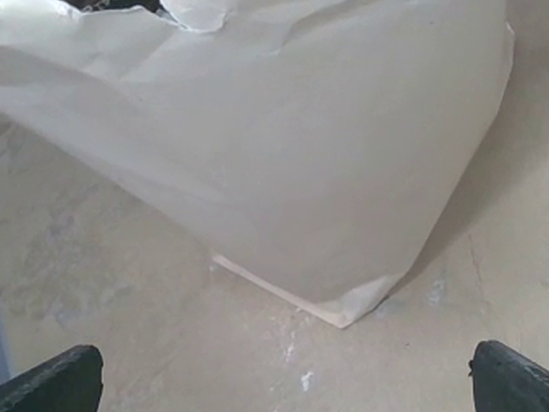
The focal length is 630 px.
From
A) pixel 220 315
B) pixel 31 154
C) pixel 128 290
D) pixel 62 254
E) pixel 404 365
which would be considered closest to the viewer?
pixel 404 365

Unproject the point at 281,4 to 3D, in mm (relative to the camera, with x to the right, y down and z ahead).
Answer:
(3, -67, 215)

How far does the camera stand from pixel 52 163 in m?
0.583

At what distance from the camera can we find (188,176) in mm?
291

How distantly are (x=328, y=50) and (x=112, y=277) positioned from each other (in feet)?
1.114

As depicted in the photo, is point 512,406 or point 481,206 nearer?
point 512,406

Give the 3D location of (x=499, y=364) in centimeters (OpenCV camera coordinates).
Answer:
(4.6, 3.2, 12.2)

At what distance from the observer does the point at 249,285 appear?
1.542 feet

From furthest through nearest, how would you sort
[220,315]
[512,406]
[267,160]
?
[220,315] → [267,160] → [512,406]

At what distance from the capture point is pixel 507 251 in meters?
0.410

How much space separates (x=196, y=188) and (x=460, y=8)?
141 millimetres

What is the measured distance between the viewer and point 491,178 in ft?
1.419

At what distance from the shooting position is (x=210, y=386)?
0.451m

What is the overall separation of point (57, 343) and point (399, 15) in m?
0.400

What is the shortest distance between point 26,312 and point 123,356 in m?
0.106

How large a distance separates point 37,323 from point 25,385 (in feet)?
1.459

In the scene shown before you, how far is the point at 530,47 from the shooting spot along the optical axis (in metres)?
0.457

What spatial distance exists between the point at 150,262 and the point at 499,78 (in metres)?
0.295

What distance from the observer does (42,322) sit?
525mm

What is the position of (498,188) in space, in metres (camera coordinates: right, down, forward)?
(0.155, -0.012, 0.428)

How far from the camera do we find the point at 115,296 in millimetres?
508

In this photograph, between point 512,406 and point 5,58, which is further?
point 5,58

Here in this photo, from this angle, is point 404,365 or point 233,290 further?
point 233,290
